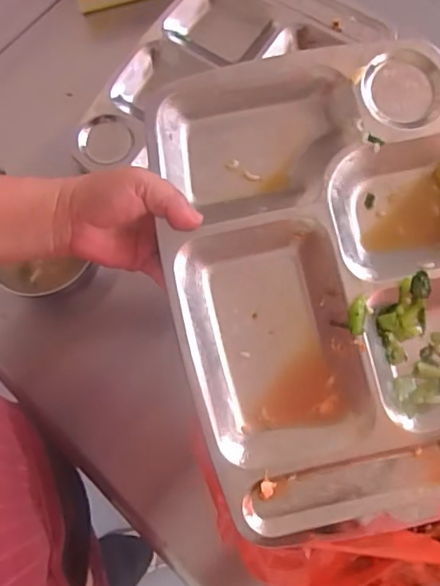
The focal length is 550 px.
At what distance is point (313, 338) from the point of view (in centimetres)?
42.2

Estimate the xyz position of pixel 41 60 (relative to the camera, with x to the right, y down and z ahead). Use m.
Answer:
(-0.227, -0.296, 0.668)

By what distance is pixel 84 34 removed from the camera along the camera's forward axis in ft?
2.212

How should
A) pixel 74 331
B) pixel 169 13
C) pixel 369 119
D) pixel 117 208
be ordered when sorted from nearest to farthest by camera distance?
pixel 117 208, pixel 369 119, pixel 169 13, pixel 74 331

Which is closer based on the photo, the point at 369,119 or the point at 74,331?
the point at 369,119

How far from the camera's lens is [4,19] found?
1060mm

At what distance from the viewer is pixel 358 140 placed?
1.381 ft

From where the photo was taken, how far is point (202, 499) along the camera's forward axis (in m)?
0.833

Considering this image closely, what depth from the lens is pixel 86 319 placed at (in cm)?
80.2

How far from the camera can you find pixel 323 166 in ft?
1.390

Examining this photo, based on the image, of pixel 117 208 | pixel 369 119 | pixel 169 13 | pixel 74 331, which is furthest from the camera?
pixel 74 331

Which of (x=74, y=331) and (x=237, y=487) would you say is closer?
(x=237, y=487)

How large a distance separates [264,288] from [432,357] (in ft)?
0.445

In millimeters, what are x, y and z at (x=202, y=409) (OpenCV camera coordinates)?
(-13, 79, 385)

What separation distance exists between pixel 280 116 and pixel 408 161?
4.13 inches

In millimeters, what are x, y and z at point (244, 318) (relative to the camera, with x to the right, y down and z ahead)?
(18, 18, 421)

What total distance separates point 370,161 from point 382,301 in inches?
4.29

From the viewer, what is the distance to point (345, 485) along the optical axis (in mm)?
393

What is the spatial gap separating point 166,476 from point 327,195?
573mm

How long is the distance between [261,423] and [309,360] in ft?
0.193

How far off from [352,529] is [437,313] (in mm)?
168

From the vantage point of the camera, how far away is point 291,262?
42.3 cm

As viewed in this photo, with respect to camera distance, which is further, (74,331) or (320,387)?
(74,331)
